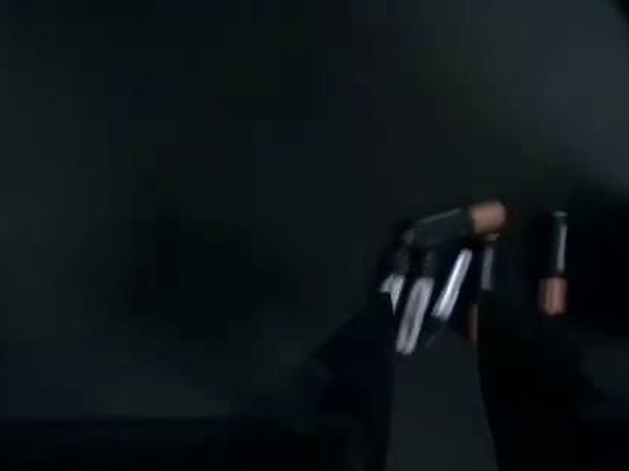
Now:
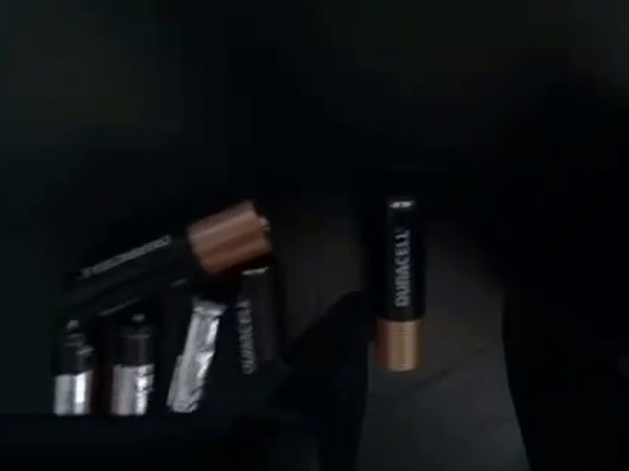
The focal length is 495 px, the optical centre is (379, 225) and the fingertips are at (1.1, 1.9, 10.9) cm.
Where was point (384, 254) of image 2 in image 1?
[550, 243]
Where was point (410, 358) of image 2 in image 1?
[558, 303]
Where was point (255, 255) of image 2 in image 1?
[497, 226]
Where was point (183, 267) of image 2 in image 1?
[464, 226]
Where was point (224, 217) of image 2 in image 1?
[486, 205]
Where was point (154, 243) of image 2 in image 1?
[452, 211]
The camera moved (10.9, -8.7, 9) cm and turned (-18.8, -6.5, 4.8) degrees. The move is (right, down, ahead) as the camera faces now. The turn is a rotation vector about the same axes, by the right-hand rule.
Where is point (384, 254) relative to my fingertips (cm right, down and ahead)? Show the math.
Match in image 1: (550, 243)
Lens distortion: small
Corrected for the turn = (550, 243) rotated by (18.8, 6.5, -4.8) degrees = (620, 54)
Disparity in x = 620 − 384 = 236 px
Pixels from centre = 620 − 379 = 241 px
Depth = (focal length × move right − pixels from centre × move ahead) ÷ disparity = (495 × 10.9 − 241 × 9) ÷ 236 = (5395.5 − 2169) ÷ 236 = 3226.5 ÷ 236 = 13.7 cm
Right of the camera = (x − centre x) × depth ÷ focal length = (384 − 379) × 13.7 ÷ 495 = 0.1 cm
Down from the camera = (y − centre y) × depth ÷ focal length = (254 − 225) × 13.7 ÷ 495 = 0.8 cm
From the fingertips = (right, down, depth) − fingertips = (0.1, 0.8, 13.7) − (1.1, 1.9, 10.9) = (-1.0, -1.1, 2.8) cm
Would closing now pinch that exact spot? no
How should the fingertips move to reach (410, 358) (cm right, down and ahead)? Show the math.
Match in image 1: (558, 303)
Lens distortion: small
Corrected for the turn = (558, 303) rotated by (18.8, 6.5, -4.8) degrees = (626, 120)
Disparity in y = 120 − 358 = -238 px
Pixels from centre = 120 − 225 = -105 px
Depth = (focal length × move down − pixels from centre × move ahead) ÷ disparity = (495 × (-8.7) − (-105) × 9) ÷ (-238) = (-4306.5 − (-945)) ÷ (-238) = -3361.5 ÷ (-238) = 14.1 cm
Right of the camera = (x − centre x) × depth ÷ focal length = (410 − 379) × 14.1 ÷ 495 = 0.9 cm
Down from the camera = (y − centre y) × depth ÷ focal length = (358 − 225) × 14.1 ÷ 495 = 3.8 cm
From the fingertips = (right, down, depth) − fingertips = (0.9, 3.8, 14.1) − (1.1, 1.9, 10.9) = (-0.2, 1.9, 3.2) cm
Would closing now pinch that exact spot? no
